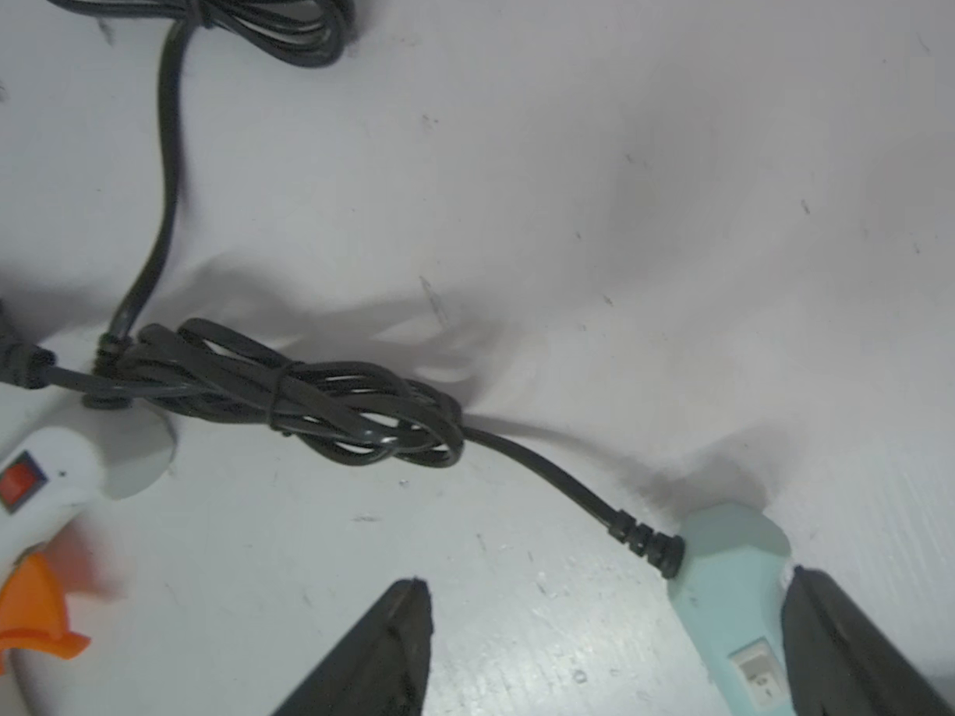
Operator: In a frame centered on the loose white gun located at (x=30, y=520) with image x pointing right, is the x coordinate of the mint power strip located at (x=726, y=586) negative or positive?
Robot: positive
Operator: Rotate the picture 90 degrees anticlockwise: which edge, top or bottom, is the loose white gun located at (x=30, y=520) now closer to?
Robot: bottom
